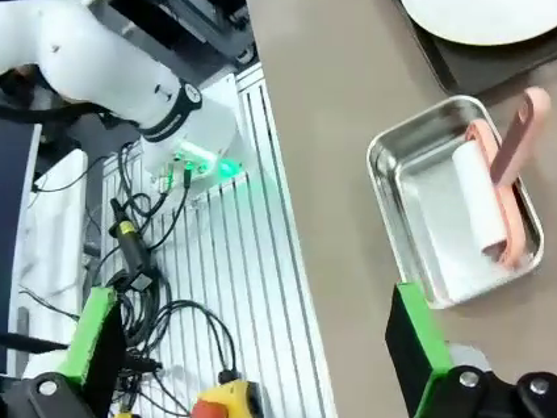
**Need depth of pixel 476,385 from the camera. (Unit: mm) Return JSON.**
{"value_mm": 92}

**camera to pixel 280,9 distance pls
(Unit: mm) Return JSON.**
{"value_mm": 708}

**What's the as-the-crow-flies distance from pixel 300,141 to pixel 57,220, in mm? Return JSON.**
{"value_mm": 746}

**Estimate depth: pixel 398,178. (Unit: mm) Return JSON.**
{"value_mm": 491}

